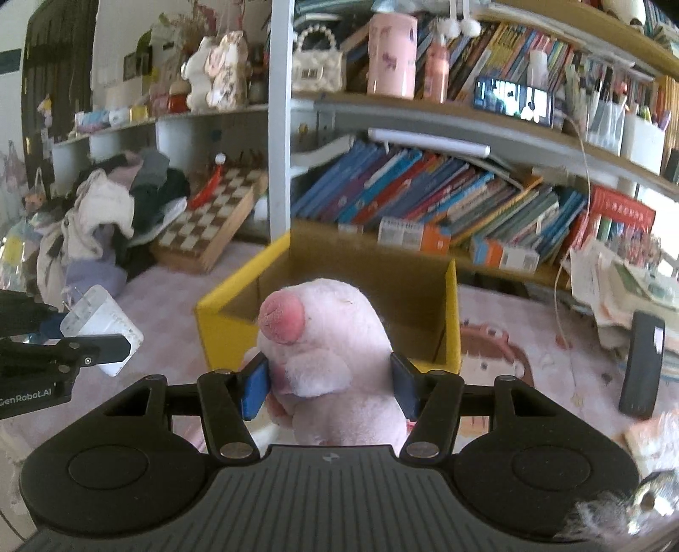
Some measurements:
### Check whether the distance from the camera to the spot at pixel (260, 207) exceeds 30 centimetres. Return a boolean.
True

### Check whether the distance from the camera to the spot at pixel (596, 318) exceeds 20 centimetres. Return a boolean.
True

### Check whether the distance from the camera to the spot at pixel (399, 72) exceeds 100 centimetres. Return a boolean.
False

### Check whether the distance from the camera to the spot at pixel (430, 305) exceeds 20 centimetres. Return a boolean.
True

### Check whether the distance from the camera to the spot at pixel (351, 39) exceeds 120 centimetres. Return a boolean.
False

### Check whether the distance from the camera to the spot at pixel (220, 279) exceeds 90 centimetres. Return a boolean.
False

